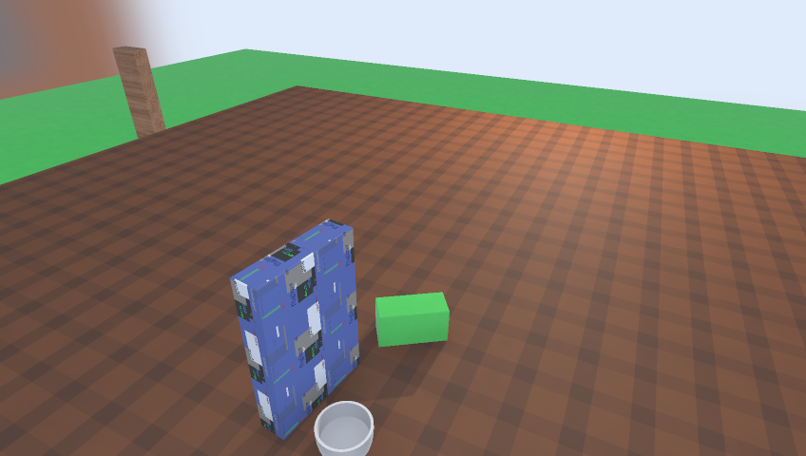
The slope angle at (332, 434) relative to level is 0°.
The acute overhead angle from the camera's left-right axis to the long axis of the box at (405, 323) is 8°.
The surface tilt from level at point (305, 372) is 90°.
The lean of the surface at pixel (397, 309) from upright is 90°.
